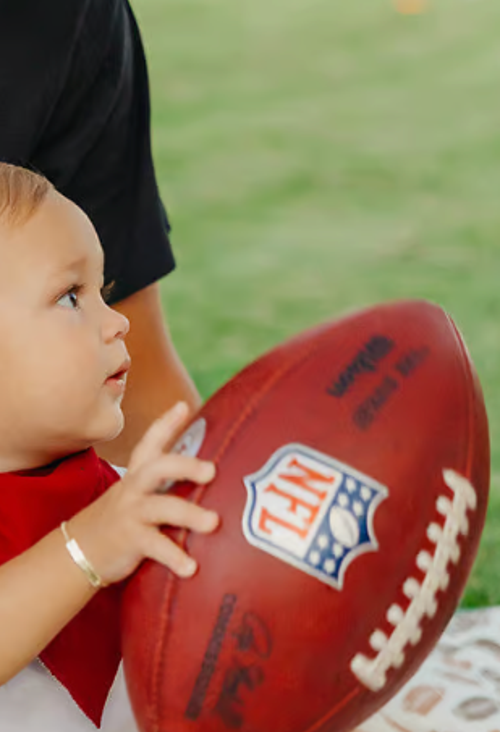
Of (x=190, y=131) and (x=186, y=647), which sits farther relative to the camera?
(x=190, y=131)

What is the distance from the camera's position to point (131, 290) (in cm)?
292

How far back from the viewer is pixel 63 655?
7.68 feet

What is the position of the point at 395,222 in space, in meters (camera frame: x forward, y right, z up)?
(9.63, 0.69, 0.69)

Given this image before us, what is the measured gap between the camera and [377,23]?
62.4 feet

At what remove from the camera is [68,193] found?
2.84 m

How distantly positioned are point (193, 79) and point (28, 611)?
39.8 feet

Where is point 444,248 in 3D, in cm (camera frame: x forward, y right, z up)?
(901, 86, 53)

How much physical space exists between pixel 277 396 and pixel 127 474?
0.18m

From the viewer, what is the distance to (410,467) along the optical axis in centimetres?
214

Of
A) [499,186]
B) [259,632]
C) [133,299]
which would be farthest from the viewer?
[499,186]

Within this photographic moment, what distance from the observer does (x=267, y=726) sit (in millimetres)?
2129

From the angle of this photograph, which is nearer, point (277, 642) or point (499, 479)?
point (277, 642)

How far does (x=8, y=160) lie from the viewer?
2693 millimetres

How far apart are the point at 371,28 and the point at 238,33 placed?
6.68ft

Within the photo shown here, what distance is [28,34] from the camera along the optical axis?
271 centimetres

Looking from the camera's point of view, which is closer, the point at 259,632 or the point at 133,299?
the point at 259,632

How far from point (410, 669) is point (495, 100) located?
40.0 feet

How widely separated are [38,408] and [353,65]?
44.4 feet

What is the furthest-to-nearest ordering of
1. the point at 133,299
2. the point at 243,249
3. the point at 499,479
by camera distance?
1. the point at 243,249
2. the point at 499,479
3. the point at 133,299

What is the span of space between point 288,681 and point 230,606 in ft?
0.33

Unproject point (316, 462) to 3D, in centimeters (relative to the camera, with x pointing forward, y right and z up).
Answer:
(211, 7, -10)

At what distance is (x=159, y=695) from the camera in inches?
83.5
